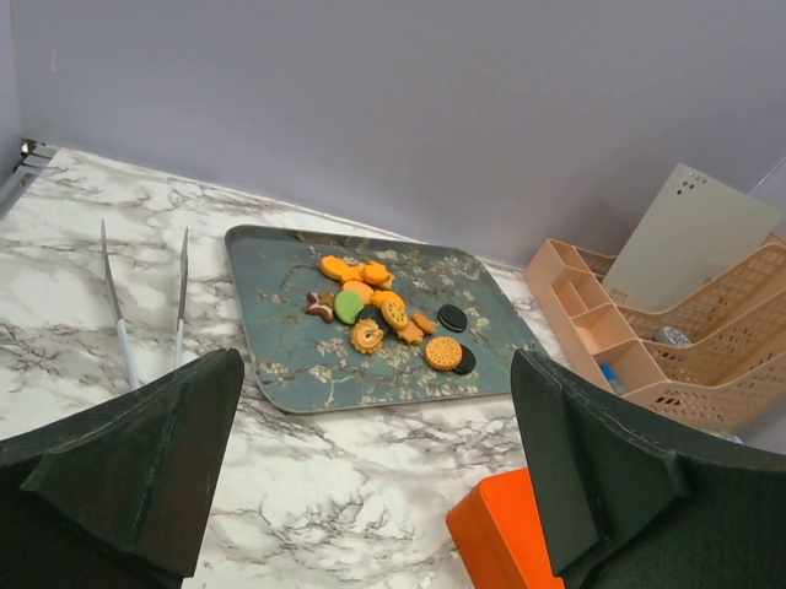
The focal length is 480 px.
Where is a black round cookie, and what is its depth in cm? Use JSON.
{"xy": [451, 315], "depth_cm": 70.2}
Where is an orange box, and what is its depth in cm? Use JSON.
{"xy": [495, 528], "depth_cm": 41.2}
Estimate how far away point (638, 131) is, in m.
0.787
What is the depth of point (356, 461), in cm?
48.1
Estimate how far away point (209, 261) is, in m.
0.604
